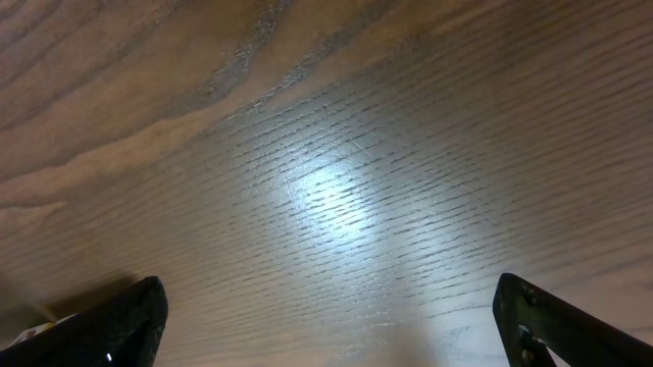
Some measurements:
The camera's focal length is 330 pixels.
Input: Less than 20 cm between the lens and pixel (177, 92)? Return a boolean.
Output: true
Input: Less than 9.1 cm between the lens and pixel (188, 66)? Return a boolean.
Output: false
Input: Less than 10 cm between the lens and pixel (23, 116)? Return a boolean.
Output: false
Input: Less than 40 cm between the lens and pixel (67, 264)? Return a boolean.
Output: true
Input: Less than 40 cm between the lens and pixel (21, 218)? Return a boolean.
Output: true
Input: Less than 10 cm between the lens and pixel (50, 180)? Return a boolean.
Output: false
